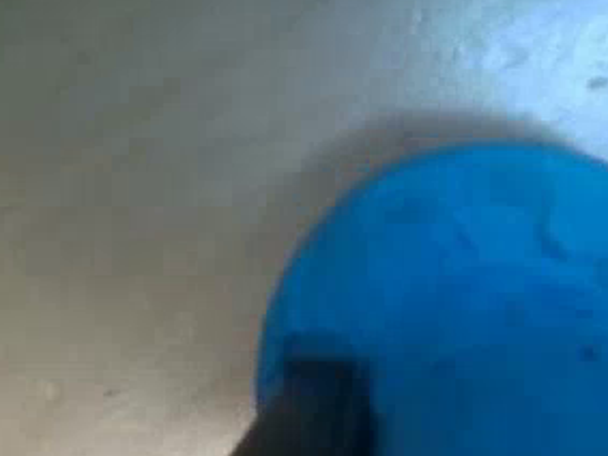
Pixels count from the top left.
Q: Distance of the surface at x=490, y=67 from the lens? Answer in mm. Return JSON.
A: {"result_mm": 147}
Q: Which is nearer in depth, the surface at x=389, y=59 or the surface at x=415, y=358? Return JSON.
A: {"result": "surface at x=415, y=358"}
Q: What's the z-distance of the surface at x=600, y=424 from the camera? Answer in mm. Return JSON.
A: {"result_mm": 93}
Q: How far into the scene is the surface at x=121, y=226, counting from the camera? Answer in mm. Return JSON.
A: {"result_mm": 151}
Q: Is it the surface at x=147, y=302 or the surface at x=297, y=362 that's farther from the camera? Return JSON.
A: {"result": "surface at x=147, y=302"}
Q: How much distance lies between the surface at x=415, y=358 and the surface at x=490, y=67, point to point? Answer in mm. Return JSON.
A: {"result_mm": 48}
